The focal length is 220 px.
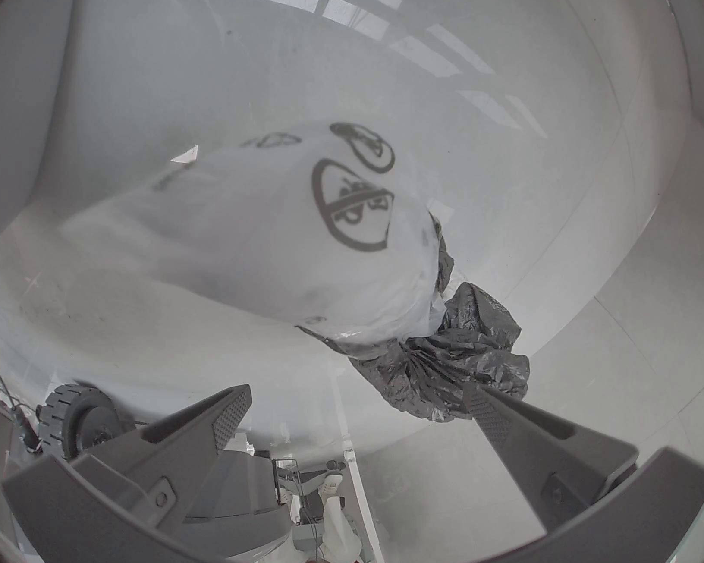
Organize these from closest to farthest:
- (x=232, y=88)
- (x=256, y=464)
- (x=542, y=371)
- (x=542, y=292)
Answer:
(x=232, y=88), (x=542, y=292), (x=256, y=464), (x=542, y=371)

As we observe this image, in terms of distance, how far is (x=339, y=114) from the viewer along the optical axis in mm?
89

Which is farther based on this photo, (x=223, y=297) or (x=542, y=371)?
(x=542, y=371)

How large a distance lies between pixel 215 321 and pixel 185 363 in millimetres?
80

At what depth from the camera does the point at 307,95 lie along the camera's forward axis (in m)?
0.080

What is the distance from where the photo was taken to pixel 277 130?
0.088 meters

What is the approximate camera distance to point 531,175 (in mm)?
133

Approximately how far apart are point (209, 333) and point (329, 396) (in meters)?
0.211

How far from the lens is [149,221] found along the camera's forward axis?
3.78 inches

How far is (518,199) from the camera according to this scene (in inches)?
5.77

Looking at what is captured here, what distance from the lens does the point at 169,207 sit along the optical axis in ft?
0.314

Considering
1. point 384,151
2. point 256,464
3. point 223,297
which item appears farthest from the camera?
point 256,464

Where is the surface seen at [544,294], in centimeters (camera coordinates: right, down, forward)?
(29.6, 2.1, 27.8)

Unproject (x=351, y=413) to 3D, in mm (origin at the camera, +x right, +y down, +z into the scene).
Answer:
(0, 260, 403)

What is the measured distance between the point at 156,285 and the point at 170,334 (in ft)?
0.177

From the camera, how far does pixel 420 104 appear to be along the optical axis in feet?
0.301

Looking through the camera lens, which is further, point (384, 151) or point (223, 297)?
point (223, 297)

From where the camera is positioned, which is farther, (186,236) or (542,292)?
(542,292)

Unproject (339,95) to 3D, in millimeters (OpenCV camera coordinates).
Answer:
(-6, -84, 83)

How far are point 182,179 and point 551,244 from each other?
0.330 meters

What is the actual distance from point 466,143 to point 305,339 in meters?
0.193

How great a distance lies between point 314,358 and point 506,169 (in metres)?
0.234

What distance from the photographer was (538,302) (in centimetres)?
28.9
